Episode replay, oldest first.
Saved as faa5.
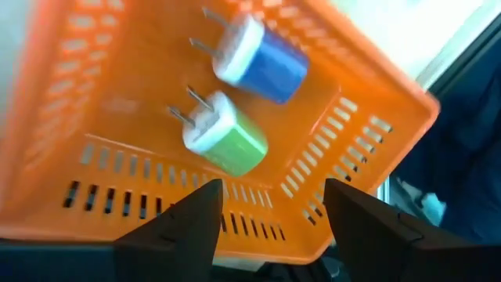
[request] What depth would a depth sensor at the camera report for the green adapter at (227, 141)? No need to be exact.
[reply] Depth: 13 cm.
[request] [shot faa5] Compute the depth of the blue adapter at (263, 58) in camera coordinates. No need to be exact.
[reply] The blue adapter at (263, 58) sits about 10 cm away.
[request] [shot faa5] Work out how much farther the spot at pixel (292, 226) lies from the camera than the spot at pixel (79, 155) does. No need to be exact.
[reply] 5 cm behind.
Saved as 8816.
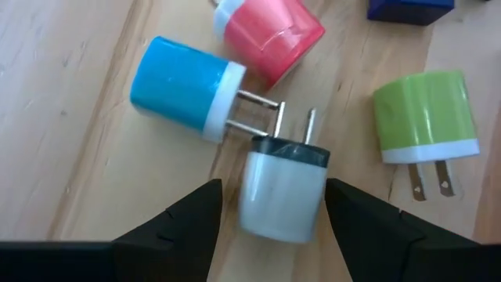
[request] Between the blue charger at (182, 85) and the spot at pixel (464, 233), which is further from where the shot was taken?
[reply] The spot at pixel (464, 233), by depth.
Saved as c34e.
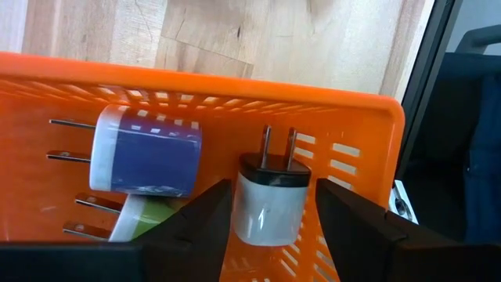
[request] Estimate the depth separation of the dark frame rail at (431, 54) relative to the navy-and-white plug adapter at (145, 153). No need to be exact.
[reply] I'd say 7 cm.
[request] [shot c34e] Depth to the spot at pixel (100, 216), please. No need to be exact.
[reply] I'd say 11 cm.
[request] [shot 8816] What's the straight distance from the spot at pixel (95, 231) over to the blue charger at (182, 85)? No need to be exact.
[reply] They're about 7 cm apart.
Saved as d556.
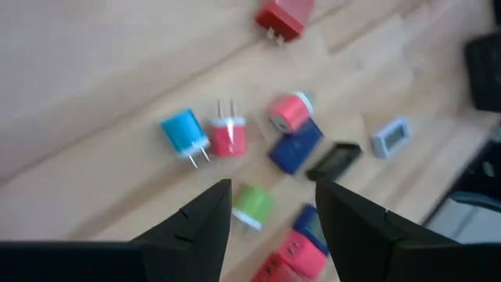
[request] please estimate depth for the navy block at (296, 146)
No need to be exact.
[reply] 27 cm, roughly.
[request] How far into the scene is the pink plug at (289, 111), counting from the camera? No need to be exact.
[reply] About 25 cm from the camera.
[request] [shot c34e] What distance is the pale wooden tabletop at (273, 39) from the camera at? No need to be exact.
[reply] The camera is 12 cm from the pale wooden tabletop at (273, 39).
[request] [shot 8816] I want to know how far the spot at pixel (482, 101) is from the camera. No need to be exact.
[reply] Close to 13 cm.
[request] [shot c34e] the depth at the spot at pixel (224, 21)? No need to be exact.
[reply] The depth is 11 cm.
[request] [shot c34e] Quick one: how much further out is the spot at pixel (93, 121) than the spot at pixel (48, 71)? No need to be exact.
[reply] Roughly 5 cm farther from the camera.
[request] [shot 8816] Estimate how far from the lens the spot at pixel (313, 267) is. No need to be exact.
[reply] The spot at pixel (313, 267) sits about 11 cm away.
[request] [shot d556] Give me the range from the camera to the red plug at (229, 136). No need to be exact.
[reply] Estimated at 22 cm.
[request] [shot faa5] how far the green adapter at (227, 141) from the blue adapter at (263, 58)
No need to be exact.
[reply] Somewhere around 4 cm.
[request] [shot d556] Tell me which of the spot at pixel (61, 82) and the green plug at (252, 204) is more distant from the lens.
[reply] That's the green plug at (252, 204).
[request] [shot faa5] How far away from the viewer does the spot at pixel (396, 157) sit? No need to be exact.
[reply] Somewhere near 13 cm.
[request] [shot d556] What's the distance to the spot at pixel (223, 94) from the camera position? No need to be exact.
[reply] Close to 24 cm.
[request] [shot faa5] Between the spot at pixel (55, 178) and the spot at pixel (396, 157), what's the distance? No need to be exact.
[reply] Around 15 cm.
